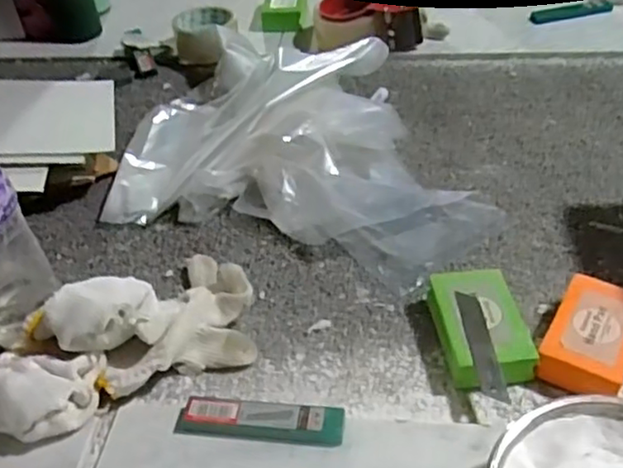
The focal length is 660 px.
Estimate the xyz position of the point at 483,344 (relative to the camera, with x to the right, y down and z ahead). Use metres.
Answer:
(0.126, 0.081, 0.481)

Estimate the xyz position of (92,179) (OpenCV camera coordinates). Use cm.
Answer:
(-22.8, -5.6, 68.2)

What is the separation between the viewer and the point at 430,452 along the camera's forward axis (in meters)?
0.442

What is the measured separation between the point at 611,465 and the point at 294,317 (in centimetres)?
26.2

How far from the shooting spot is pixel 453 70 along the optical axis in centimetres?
86.5

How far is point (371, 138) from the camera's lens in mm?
676

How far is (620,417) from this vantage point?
0.404 meters

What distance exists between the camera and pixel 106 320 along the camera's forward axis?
1.568ft

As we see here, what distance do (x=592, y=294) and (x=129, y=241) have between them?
1.355 feet

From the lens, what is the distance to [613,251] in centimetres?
58.8

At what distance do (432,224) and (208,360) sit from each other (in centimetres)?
25.5

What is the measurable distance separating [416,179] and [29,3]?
25.79 inches

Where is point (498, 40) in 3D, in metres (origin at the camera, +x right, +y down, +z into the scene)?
(0.255, -0.263, 0.897)

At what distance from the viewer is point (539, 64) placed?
0.856 metres

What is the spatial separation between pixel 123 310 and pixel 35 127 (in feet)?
0.999

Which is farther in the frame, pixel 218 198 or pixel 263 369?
pixel 218 198

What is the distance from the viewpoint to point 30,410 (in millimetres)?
444

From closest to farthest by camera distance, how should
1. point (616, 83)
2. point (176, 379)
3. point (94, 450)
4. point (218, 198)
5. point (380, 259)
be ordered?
point (94, 450) → point (176, 379) → point (380, 259) → point (218, 198) → point (616, 83)

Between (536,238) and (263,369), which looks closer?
(263,369)

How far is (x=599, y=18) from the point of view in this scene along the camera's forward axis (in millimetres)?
935

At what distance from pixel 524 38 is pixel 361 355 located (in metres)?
0.578

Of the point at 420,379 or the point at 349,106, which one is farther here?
the point at 349,106

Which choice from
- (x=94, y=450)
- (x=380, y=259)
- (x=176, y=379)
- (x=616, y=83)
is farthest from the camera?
(x=616, y=83)
